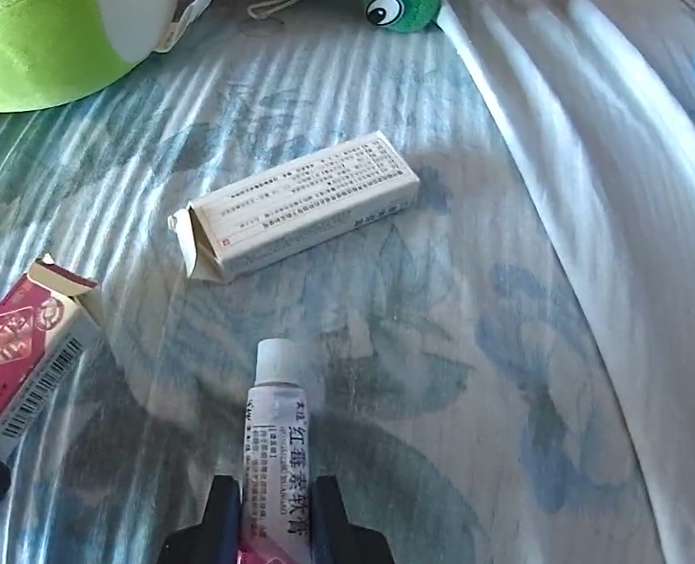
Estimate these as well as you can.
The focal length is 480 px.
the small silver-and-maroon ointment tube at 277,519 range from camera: 10 centimetres
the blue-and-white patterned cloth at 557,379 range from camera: 14 centimetres
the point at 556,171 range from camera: 18 centimetres
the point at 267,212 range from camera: 15 centimetres
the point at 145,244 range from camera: 16 centimetres
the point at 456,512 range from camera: 13 centimetres
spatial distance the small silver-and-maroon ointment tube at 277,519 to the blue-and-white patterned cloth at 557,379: 10 centimetres
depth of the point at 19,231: 16 centimetres
